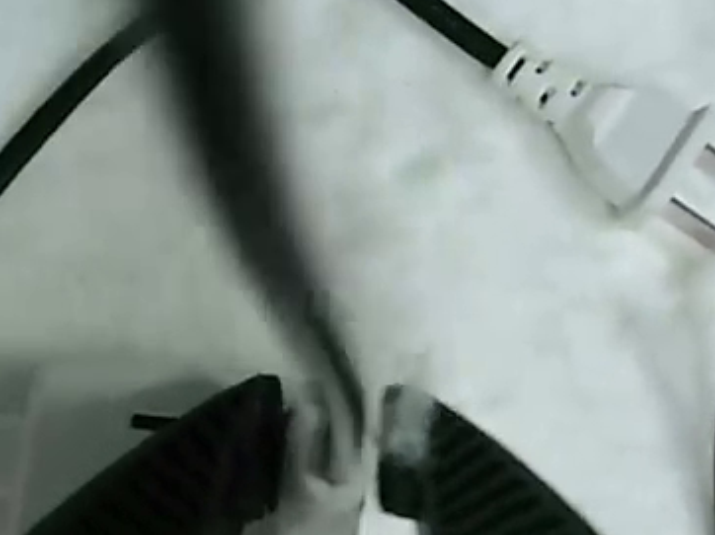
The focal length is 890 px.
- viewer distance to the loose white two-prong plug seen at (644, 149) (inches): 6.4
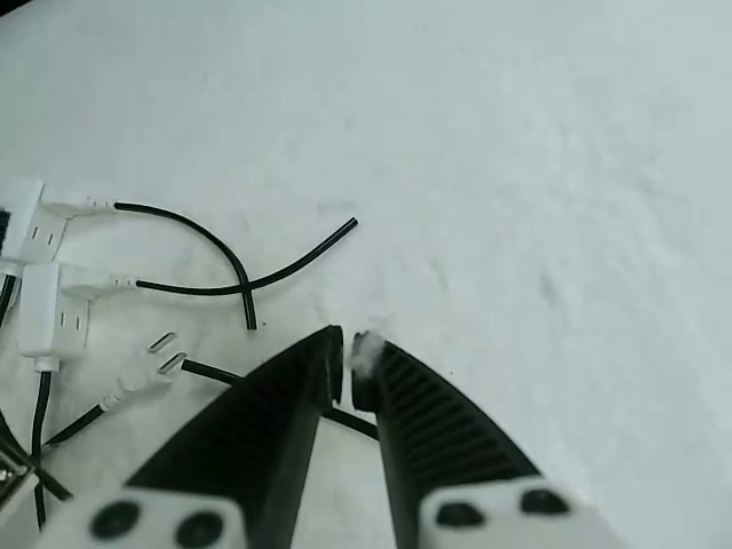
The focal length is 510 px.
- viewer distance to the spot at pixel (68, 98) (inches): 13.2
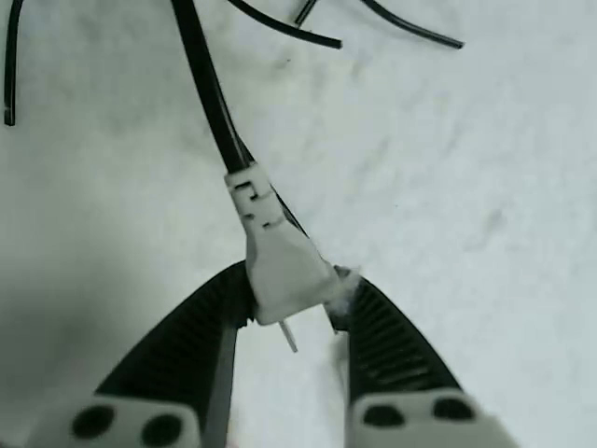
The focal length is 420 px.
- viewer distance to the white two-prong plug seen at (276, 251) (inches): 4.5
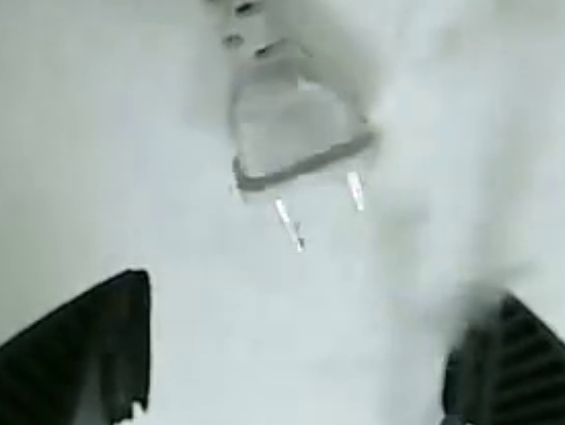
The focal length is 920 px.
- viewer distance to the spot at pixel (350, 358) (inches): 7.9
